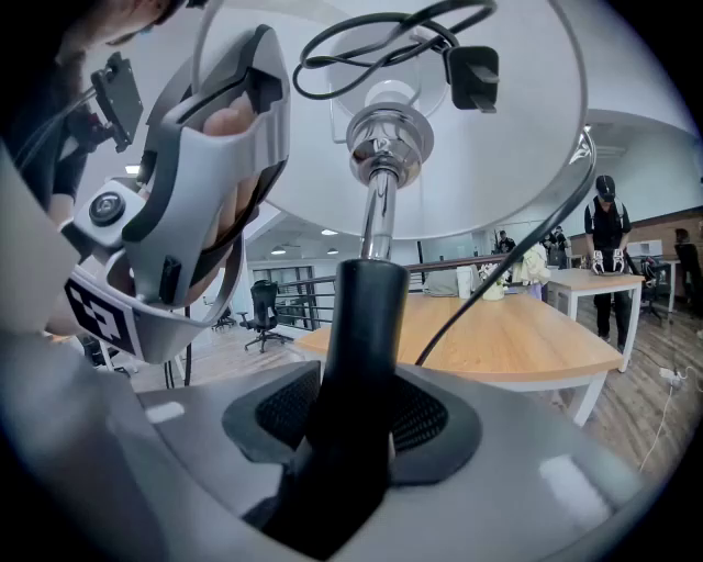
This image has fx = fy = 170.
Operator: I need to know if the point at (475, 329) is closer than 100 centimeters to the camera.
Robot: yep
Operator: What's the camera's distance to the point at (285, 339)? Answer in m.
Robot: about 2.477 meters
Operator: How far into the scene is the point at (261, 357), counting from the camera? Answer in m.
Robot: about 2.052 meters
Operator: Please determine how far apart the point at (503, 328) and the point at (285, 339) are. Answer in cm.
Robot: about 271.9 centimeters
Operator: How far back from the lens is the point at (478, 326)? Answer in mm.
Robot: about 500 millimeters
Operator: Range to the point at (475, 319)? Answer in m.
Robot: about 0.561 meters
